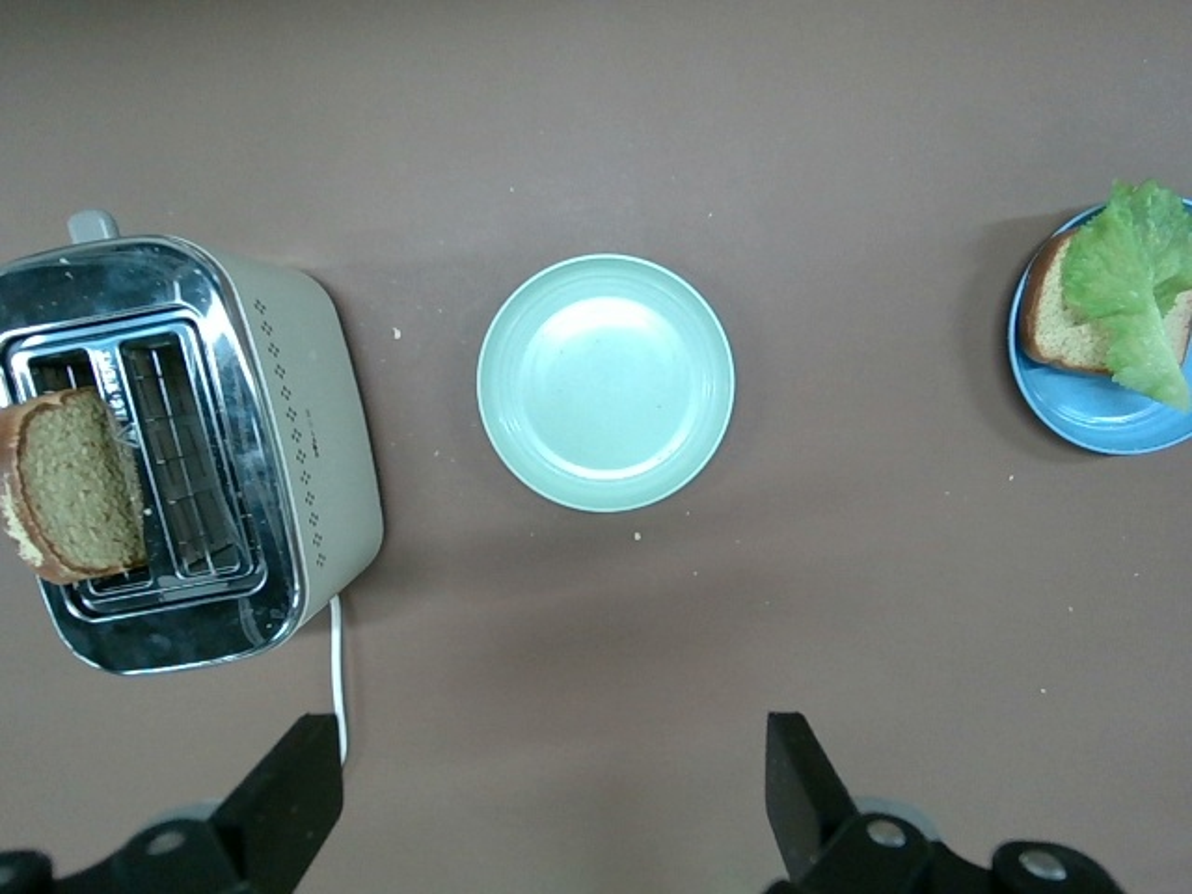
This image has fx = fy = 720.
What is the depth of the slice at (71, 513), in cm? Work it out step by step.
Actual span ≈ 10.1 cm
Edge pixels: (47, 395), (85, 578)
Span in pixels = √((85 − 47)² + (578 − 395)²) = 187 px
Distance from the camera = focal length × actual span / span in pixels = 720 × 10.1 / 187 = 38.9 cm
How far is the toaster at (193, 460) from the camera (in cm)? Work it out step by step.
Actual span ≈ 24.4 cm
Edge pixels: (146, 237), (235, 658)
Span in pixels = √((235 − 146)² + (658 − 237)²) = 430 px
Distance from the camera = focal length × actual span / span in pixels = 720 × 24.4 / 430 = 40.9 cm
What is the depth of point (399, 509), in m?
0.598
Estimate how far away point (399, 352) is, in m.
0.579
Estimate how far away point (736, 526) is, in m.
0.600
